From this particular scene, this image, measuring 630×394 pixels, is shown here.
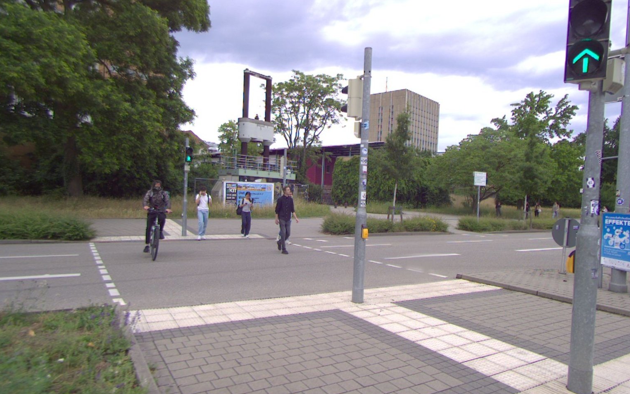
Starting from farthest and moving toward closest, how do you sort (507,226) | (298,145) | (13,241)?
(298,145) > (507,226) > (13,241)

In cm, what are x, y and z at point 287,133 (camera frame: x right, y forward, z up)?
(-374, 5527, 824)

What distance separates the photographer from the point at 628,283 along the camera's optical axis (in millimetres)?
7371

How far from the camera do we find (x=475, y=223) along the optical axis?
23.4 metres

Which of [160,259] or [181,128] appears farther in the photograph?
[181,128]

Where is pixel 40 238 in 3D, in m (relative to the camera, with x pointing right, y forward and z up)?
(-8.48, 12.60, -1.23)

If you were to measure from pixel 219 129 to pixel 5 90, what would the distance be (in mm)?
41915

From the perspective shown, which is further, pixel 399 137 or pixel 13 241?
pixel 399 137

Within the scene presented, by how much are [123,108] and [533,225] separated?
2602 centimetres

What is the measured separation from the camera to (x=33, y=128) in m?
16.8

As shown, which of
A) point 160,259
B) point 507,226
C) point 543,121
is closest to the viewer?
point 160,259

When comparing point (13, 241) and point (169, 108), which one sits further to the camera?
point (169, 108)

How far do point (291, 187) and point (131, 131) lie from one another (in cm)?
1204

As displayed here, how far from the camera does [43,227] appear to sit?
12.6 m

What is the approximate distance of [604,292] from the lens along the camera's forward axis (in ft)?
21.6

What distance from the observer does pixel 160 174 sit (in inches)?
1181

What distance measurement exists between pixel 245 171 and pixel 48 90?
12153 millimetres

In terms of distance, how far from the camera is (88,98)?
18.6 m

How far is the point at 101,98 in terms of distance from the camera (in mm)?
18437

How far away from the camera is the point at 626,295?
254 inches

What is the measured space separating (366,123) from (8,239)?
1158cm

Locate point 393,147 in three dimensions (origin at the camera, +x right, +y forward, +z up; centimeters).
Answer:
(383, 1967, 228)

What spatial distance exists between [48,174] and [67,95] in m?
12.8
